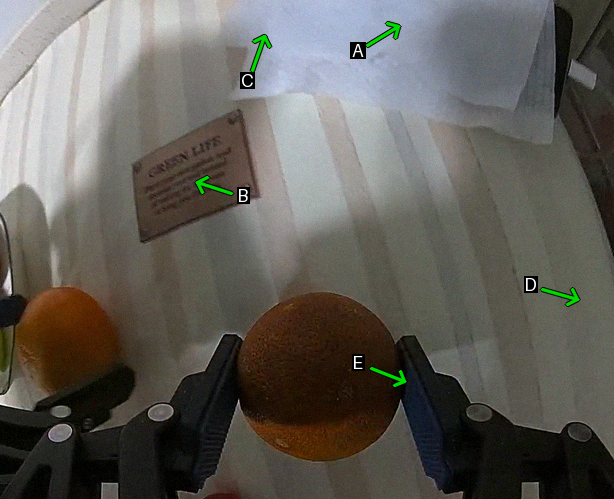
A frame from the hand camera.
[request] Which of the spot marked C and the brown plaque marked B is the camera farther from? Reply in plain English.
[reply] I think the brown plaque marked B.
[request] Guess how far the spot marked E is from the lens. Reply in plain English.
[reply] Approximately 9.8 cm.
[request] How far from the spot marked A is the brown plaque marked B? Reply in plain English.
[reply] I get 12.0 cm.
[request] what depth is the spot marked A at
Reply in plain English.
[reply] Close to 12.6 cm.
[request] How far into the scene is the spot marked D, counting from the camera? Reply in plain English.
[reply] I'd estimate 11.6 cm.
